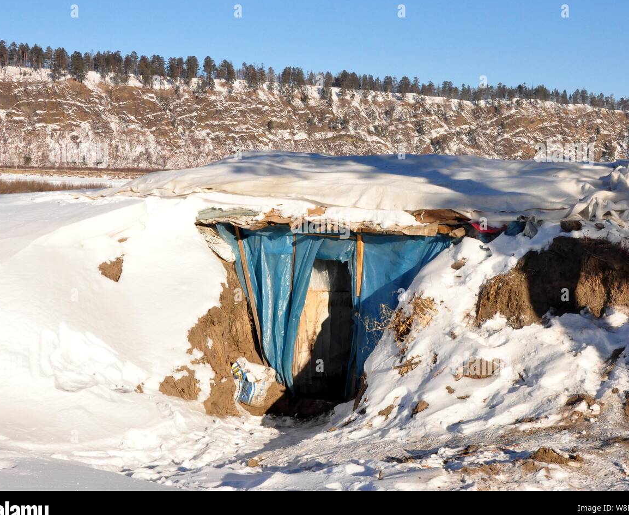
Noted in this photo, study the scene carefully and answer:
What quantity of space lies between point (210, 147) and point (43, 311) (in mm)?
33814

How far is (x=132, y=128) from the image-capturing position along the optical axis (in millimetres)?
39794

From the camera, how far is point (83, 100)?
41270 millimetres

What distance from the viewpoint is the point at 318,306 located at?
852 centimetres

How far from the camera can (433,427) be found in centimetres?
494

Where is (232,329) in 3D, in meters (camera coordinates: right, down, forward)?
(-1.06, 0.93, 8.10)

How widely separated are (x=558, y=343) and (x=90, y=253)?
5.32m

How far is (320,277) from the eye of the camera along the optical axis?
851cm

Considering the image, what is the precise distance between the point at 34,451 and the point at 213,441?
1.77 m

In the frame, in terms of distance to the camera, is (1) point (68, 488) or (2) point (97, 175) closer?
(1) point (68, 488)

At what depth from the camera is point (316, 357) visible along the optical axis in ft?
27.7

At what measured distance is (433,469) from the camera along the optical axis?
380 cm

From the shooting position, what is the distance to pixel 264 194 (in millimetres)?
8020

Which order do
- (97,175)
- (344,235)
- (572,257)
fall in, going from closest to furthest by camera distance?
(572,257)
(344,235)
(97,175)

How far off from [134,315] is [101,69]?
4236 centimetres

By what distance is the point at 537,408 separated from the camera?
15.7 ft

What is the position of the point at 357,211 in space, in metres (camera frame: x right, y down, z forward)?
(0.52, -0.55, 7.52)

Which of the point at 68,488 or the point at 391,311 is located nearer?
the point at 68,488

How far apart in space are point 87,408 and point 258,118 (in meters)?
38.7

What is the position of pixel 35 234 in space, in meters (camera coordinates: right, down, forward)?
(-3.27, -0.27, 7.36)

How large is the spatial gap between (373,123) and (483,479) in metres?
43.2
